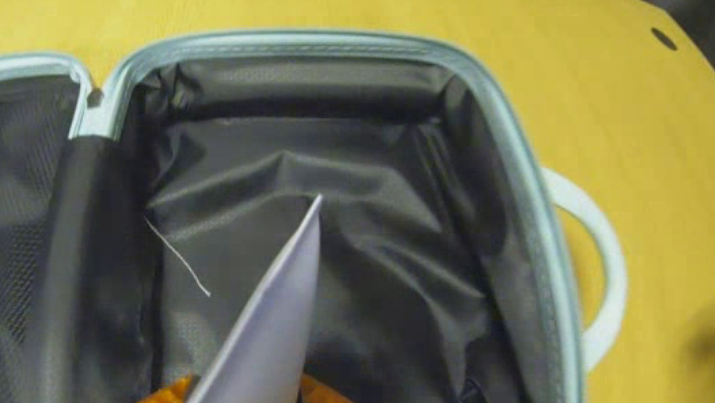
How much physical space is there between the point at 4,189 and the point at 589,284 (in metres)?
0.390

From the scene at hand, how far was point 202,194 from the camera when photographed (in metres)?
0.239

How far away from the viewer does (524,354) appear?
20.0cm

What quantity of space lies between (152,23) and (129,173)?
0.224 meters

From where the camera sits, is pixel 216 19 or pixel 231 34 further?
pixel 216 19

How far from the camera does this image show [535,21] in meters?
0.450

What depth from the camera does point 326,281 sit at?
0.231 meters

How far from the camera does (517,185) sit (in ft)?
0.745

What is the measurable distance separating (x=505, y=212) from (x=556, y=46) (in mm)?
319

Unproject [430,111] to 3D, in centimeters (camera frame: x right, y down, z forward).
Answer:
(5.1, -6.7, 28.6)

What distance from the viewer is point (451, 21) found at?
1.335 feet

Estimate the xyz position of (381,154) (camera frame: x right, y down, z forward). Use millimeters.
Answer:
(17, -35, 280)

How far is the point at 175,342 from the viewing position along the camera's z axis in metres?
0.194

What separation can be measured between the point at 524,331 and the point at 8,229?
28.0 centimetres

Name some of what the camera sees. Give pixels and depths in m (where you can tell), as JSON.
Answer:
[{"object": "white tube", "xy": [259, 350]}, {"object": "light wooden table", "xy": [673, 160]}, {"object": "open suitcase", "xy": [198, 50], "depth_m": 0.222}]

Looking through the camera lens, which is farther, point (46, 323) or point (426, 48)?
point (426, 48)

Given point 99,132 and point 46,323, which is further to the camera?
point 99,132

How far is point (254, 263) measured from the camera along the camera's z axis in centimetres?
22.8
